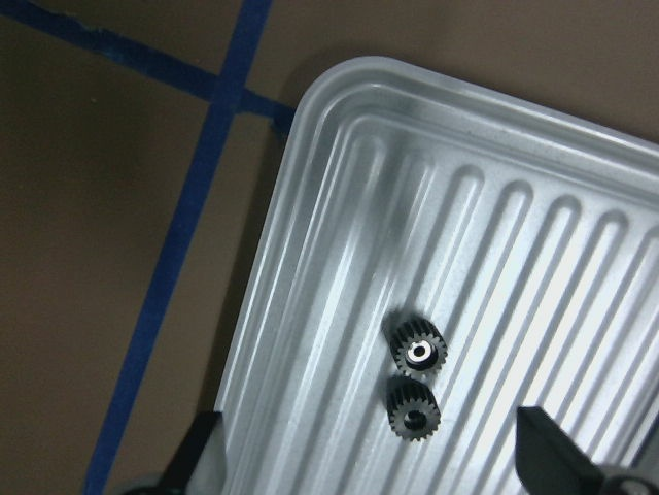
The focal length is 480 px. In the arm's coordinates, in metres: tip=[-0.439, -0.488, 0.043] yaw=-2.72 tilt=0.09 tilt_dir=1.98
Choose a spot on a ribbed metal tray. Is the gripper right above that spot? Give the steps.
Ribbed metal tray: pixel (463, 205)
Going straight down, the gripper lands at: (359, 361)
Error right in the image ~ 0.042 m
Error up in the image ~ 0.066 m
Image right, in the arm's axes = (cos(yaw), sin(yaw)) = (cos(-2.72), sin(-2.72)) = (-0.912, -0.409)
Image up, in the arm's axes = (-sin(yaw), cos(yaw)) = (0.409, -0.912)
Move = error right * image right + error up * image up = 0.042 * (-0.912, -0.409) + 0.066 * (0.409, -0.912) = (-0.011, -0.077) m
Target = tip + move = (-0.439, -0.488) + (-0.011, -0.077) = (-0.450, -0.565) m
Distance to move = sqrt((-0.011)**2 + (-0.077)**2) = 0.078 m
Lined up (within 0.02 m)? 0.078 >= 0.02, so no
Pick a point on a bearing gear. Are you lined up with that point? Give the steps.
Bearing gear: pixel (413, 409)
Going straight down, the gripper lands at: (359, 361)
Error right in the image ~ 0.022 m
Error up in the image ~ -0.017 m
Image right, in the arm's axes = (cos(yaw), sin(yaw)) = (cos(-2.72), sin(-2.72)) = (-0.912, -0.409)
Image up, in the arm's axes = (-sin(yaw), cos(yaw)) = (0.409, -0.912)
Move = error right * image right + error up * image up = 0.022 * (-0.912, -0.409) + (-0.017) * (0.409, -0.912) = (-0.027, 0.007) m
Target = tip + move = (-0.439, -0.488) + (-0.027, 0.007) = (-0.466, -0.481) m
Distance to move = sqrt((-0.027)**2 + 0.007**2) = 0.028 m
Lined up (within 0.02 m)? 0.028 >= 0.02, so no
